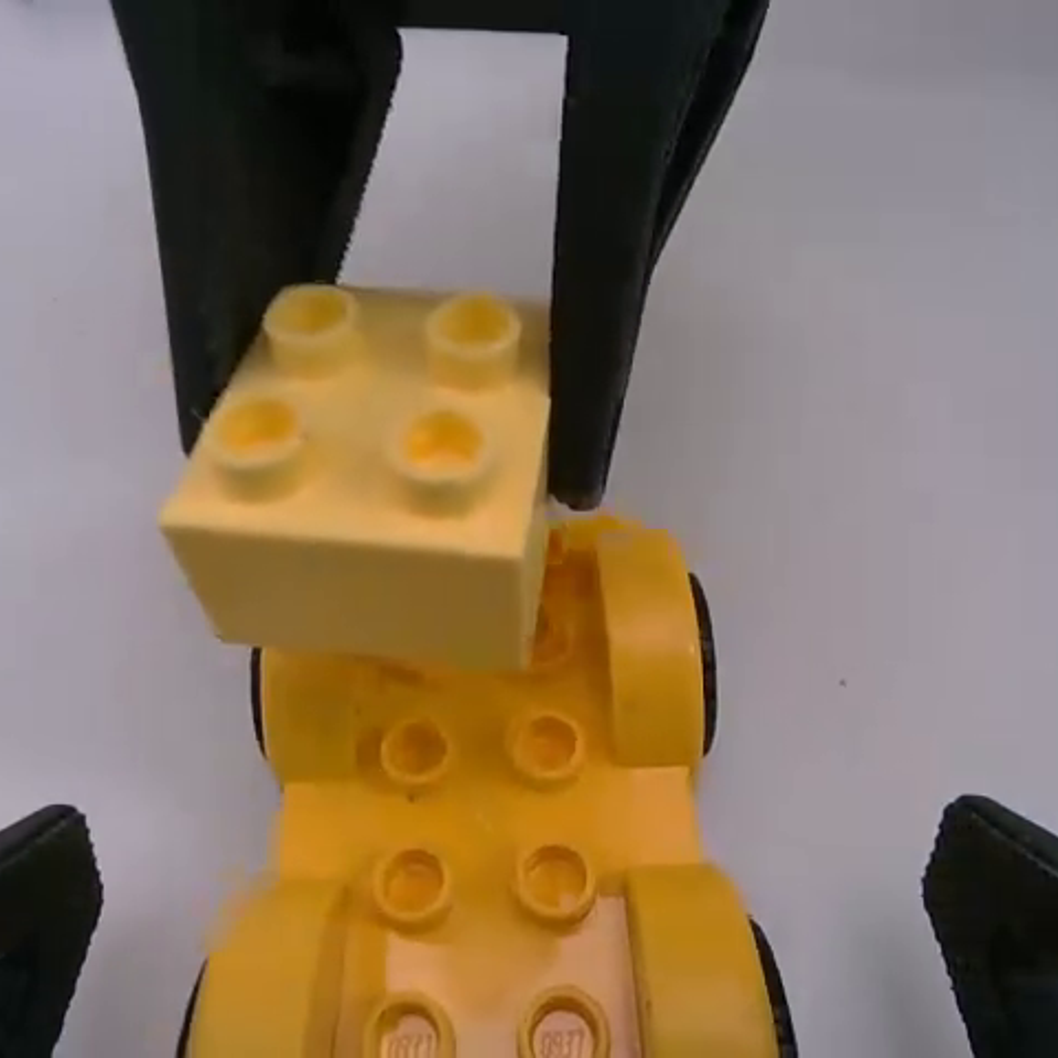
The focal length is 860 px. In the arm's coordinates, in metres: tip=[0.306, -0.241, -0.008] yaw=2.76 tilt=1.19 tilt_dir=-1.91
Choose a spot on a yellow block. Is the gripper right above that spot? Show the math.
Yellow block: at (371, 583)
Where the gripper would land: (520, 869)
Offset right in the picture: about -0.009 m
Offset up in the picture: about 0.010 m
Picture right, in the arm's axes = (cos(yaw), sin(yaw)) = (cos(2.76), sin(2.76)) = (-0.928, 0.372)
Picture up, in the arm's axes = (-sin(yaw), cos(yaw)) = (-0.372, -0.928)
Move = offset right * picture right + offset up * picture up = -0.009 * (-0.928, 0.372) + 0.010 * (-0.372, -0.928) = (0.005, -0.013) m
Goal = tip + move = (0.306, -0.241) + (0.005, -0.013) = (0.311, -0.254) m
Distance to move = sqrt(0.005^2 + (-0.013)^2) = 0.014 m
Lined up (within 0.02 m)? 0.014 < 0.02, so yes
